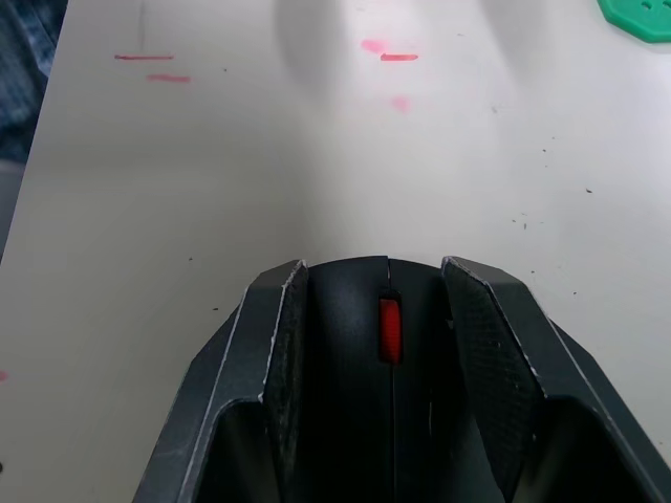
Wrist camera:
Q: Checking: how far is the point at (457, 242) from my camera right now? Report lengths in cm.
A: Approximately 12.7cm.
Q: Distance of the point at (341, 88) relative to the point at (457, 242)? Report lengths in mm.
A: Just about 70mm.
